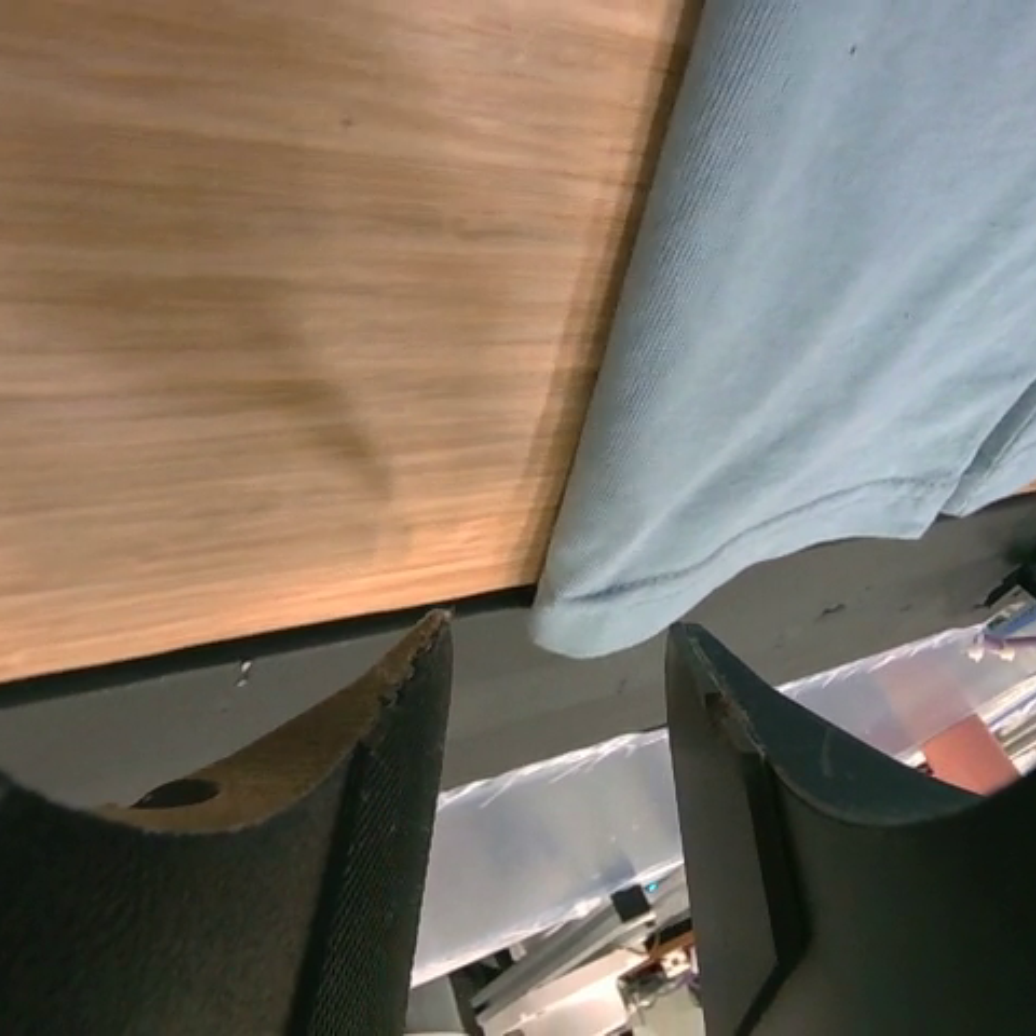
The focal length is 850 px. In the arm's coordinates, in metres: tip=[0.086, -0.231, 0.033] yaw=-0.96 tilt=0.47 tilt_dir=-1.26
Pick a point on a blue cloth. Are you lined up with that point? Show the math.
Blue cloth: pixel (918, 216)
Spot straight below the gripper: (507, 519)
Error right in the image ≈ 0.072 m
Error up in the image ≈ 0.050 m
Image right, in the arm's axes = (cos(yaw), sin(yaw)) = (cos(-0.96), sin(-0.96)) = (0.574, -0.819)
Image up, in the arm's axes = (-sin(yaw), cos(yaw)) = (0.819, 0.574)
Move = error right × image right + error up × image up = 0.072 × (0.574, -0.819) + 0.050 × (0.819, 0.574) = (0.082, -0.030) m
New position = tip + move = (0.086, -0.231) + (0.082, -0.030) = (0.168, -0.261) m
Length of the move = √(0.082² + (-0.030)²) = 0.087 m
Lined up (within 0.02 m)? 0.087 ≥ 0.02, so no
